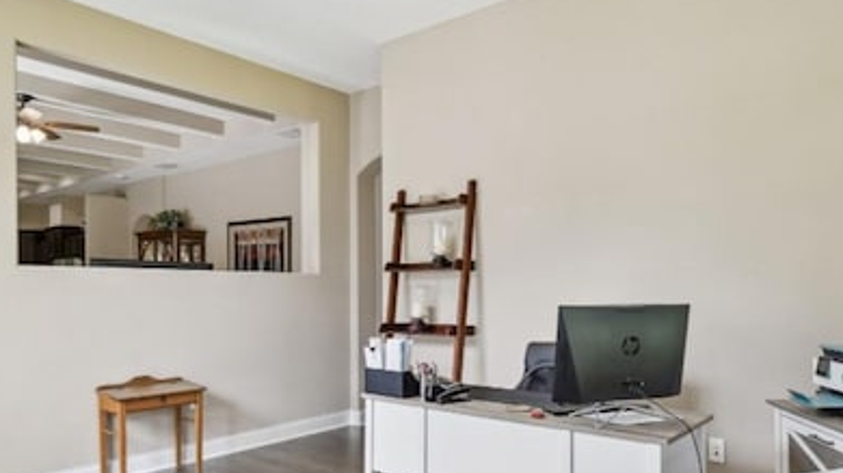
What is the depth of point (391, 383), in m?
2.557
